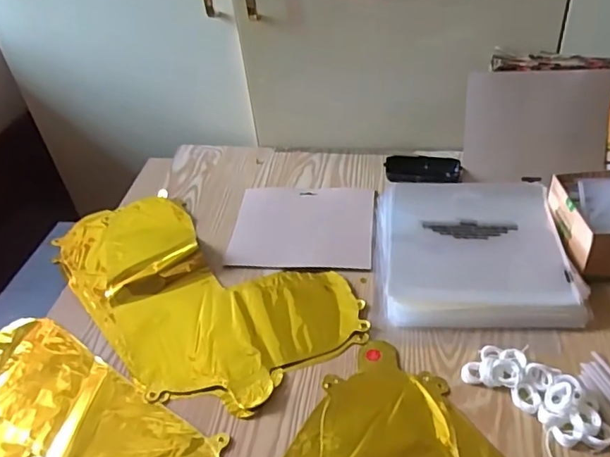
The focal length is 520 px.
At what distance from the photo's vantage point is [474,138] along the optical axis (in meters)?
0.764

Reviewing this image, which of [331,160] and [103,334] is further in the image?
[331,160]

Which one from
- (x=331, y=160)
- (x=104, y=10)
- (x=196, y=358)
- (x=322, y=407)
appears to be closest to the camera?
(x=322, y=407)

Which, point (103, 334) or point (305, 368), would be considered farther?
point (103, 334)

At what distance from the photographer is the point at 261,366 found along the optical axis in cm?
56.1

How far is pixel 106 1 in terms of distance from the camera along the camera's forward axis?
1157mm

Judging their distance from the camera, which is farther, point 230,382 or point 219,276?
point 219,276

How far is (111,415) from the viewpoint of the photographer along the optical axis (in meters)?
0.539

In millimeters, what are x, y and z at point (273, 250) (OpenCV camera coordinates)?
(-43, 29, 709)

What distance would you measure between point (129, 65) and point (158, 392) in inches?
36.56

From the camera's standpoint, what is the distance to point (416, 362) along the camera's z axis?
1.808 feet

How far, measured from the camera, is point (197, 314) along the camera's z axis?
631 mm

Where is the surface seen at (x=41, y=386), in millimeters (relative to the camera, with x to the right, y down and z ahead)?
(-286, 171, 575)

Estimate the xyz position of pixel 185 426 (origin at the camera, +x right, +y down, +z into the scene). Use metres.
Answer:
(-0.118, 0.195, 0.522)

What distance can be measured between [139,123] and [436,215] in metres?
0.867

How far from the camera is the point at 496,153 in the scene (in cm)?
76.6

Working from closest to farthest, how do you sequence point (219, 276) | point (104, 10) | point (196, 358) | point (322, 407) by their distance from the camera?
1. point (322, 407)
2. point (196, 358)
3. point (219, 276)
4. point (104, 10)

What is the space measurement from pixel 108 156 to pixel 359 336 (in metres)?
0.891

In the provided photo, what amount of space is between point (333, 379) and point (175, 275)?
25.3 centimetres

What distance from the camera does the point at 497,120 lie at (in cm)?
75.4

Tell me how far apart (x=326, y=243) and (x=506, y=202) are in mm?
248

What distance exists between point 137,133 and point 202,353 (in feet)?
2.798

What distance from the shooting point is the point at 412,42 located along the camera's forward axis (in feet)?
2.606
